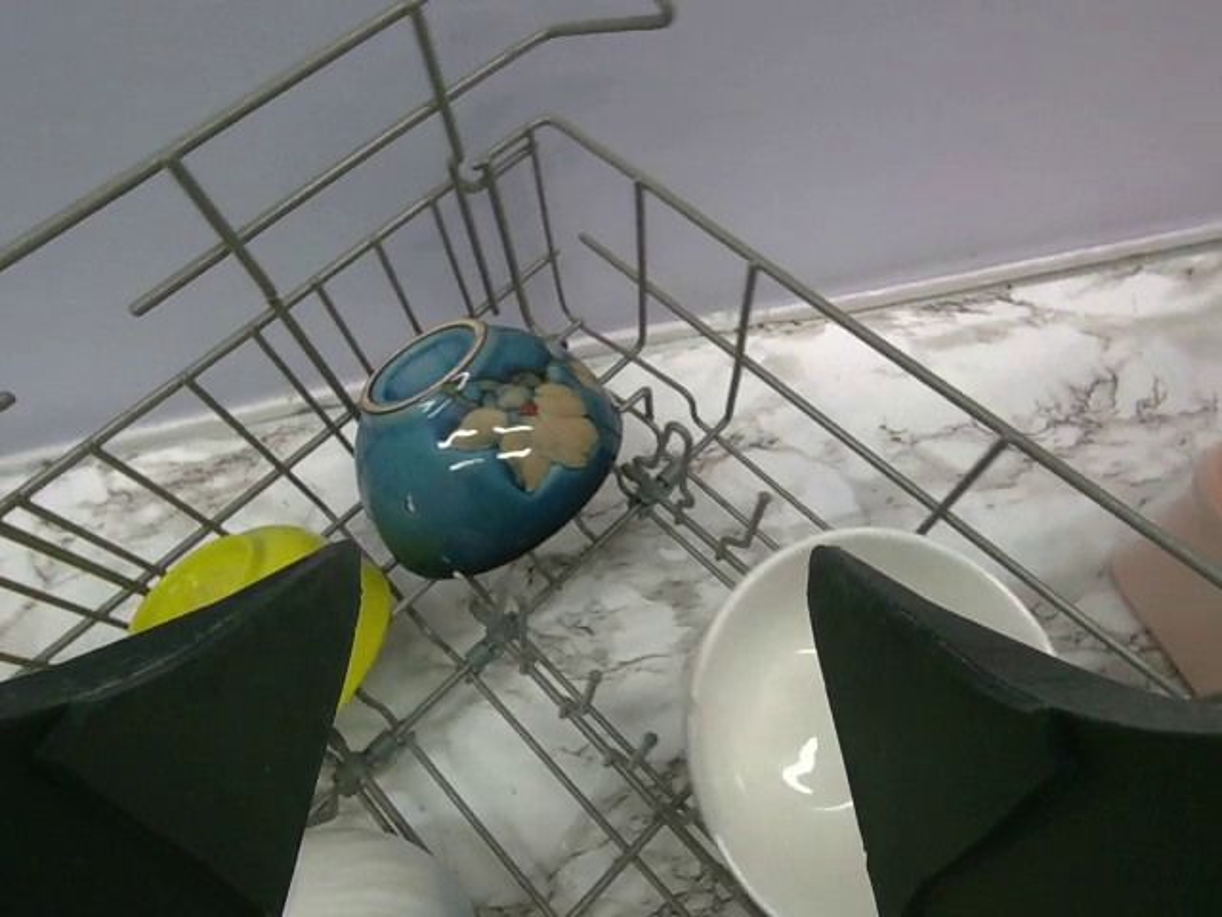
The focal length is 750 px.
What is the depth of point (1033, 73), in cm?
36.9
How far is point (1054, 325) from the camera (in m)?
0.465
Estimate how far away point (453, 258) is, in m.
0.336
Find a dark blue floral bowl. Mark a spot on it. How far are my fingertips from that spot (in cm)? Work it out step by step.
Where the fingertips would meet: at (583, 562), depth ≈ 14.9 cm
Dark blue floral bowl: at (489, 430), depth ≈ 28.7 cm
Ahead = object depth − fingertip depth = 28.7 − 14.9 = 13.8 cm
Right of the fingertips ≈ -4.2 cm
Down from the fingertips ≈ -3.3 cm
Distance = √(ahead² + right² + down²) = √(13.8² + (-4.2)² + (-3.3)²) = 14.8 cm
